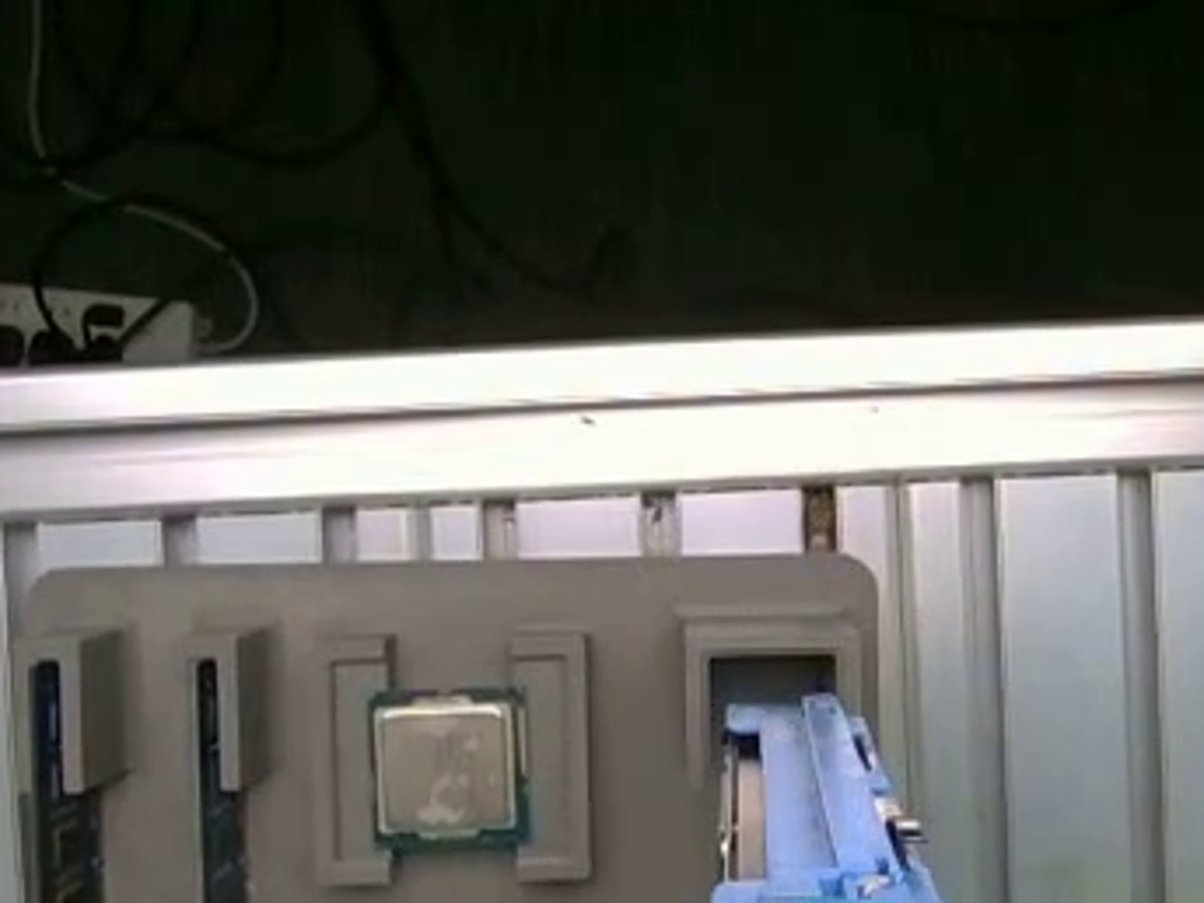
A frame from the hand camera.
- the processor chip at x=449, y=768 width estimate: 3cm.
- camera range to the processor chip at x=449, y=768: 32cm.
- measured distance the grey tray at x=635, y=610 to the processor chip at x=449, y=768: 6cm.
